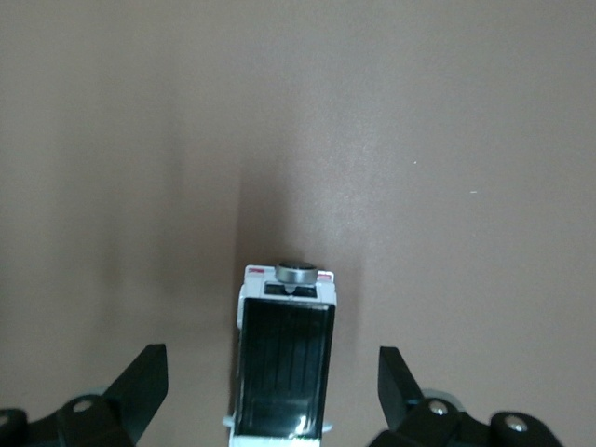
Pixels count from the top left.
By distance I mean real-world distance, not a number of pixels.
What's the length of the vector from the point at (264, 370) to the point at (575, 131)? 23.1 centimetres
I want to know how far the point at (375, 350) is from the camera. 22.5 centimetres
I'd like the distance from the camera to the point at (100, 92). 20.0 centimetres
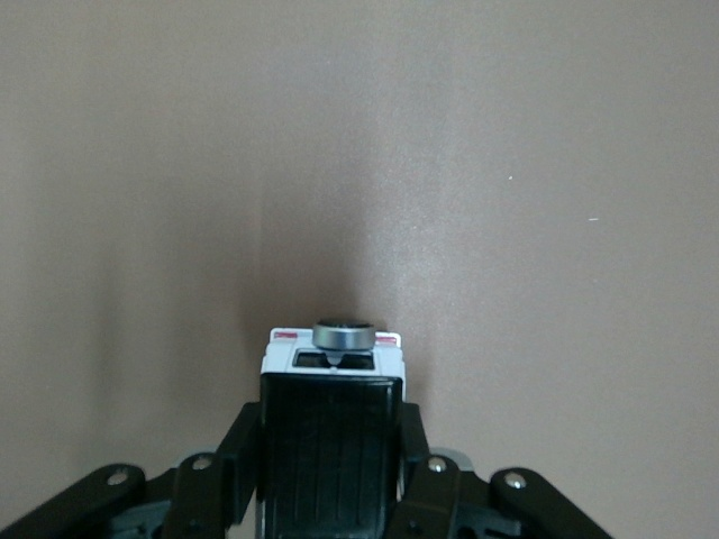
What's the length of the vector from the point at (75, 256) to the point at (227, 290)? 6.0 centimetres
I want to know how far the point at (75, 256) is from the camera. 16.9 centimetres
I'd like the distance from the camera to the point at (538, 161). 18.2 centimetres
